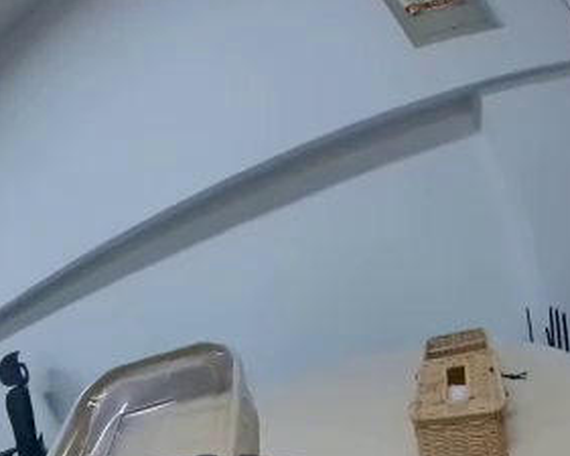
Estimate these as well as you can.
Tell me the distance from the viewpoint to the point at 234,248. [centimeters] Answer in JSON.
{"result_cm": 123.6}
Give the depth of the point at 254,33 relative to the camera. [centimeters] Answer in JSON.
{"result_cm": 112.4}
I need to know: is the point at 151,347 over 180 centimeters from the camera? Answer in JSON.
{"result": false}
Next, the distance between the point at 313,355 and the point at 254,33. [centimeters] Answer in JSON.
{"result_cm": 128.0}
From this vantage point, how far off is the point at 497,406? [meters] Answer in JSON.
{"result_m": 0.289}
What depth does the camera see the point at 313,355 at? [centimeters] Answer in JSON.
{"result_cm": 117.0}
